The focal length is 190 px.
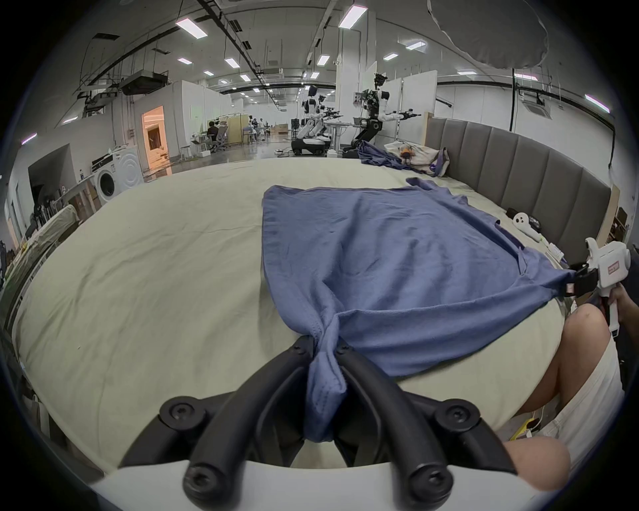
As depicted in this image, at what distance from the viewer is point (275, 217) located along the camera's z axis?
30.0 centimetres

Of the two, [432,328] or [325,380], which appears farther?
[432,328]

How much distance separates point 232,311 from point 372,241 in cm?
19.1

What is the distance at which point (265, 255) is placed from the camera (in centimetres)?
21.6

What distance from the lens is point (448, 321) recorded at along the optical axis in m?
0.141

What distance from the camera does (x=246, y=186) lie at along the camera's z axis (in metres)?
0.500

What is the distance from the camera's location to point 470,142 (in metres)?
0.628

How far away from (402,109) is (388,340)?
3.752m

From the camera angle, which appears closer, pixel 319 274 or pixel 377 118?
pixel 319 274

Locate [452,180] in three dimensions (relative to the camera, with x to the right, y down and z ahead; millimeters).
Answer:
(692, -398, 777)

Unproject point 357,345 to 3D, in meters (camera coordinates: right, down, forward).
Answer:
(0.029, 0.067, 0.131)

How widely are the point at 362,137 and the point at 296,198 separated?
2568mm

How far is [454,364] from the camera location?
4.88 inches

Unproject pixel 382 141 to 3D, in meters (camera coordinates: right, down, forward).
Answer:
(1.332, -2.416, 3.375)

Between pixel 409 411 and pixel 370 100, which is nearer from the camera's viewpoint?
pixel 409 411

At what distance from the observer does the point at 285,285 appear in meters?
0.170

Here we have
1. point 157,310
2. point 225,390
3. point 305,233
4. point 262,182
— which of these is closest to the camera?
point 225,390

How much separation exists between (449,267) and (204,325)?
0.945 ft

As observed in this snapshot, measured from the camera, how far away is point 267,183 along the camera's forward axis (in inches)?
20.40

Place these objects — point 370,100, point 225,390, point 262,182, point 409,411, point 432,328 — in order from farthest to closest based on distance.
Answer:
point 370,100, point 262,182, point 432,328, point 225,390, point 409,411

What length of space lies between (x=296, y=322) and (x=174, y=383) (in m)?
0.123

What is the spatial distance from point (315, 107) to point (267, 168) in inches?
143.14

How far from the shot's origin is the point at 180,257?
0.233 metres
